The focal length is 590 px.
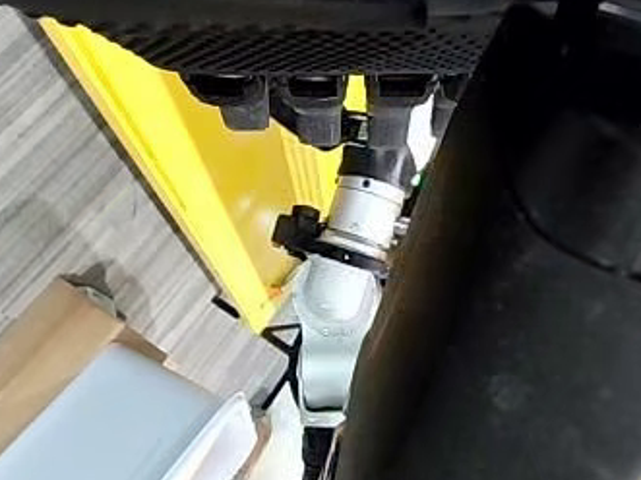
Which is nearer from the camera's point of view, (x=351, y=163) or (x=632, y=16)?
(x=632, y=16)

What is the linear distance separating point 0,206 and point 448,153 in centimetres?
126.5

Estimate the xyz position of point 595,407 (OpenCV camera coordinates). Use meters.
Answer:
(0.029, 0.017, 0.060)

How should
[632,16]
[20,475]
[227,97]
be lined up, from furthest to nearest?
[20,475] > [227,97] > [632,16]

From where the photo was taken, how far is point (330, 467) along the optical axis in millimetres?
96

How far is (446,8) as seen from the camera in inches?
2.25

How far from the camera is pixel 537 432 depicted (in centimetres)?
6.3

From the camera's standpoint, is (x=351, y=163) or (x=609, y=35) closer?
(x=609, y=35)

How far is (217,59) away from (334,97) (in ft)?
0.191

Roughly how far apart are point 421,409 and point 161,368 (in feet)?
3.944

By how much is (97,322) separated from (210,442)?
33.8 cm

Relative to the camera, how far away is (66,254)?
140.3 cm

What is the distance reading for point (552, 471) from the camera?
6.5cm

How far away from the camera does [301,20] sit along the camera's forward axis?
6.2 centimetres

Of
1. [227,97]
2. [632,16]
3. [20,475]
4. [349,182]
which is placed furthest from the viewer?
[20,475]

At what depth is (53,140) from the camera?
118.1cm

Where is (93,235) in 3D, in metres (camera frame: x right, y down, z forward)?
(-0.538, -0.014, 1.449)

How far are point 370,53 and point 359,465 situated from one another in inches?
2.22

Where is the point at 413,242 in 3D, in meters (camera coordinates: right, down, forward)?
(0.011, 0.000, 0.069)

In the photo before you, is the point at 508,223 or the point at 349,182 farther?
the point at 349,182

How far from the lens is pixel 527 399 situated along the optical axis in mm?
62

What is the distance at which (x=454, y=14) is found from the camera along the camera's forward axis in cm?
5.8
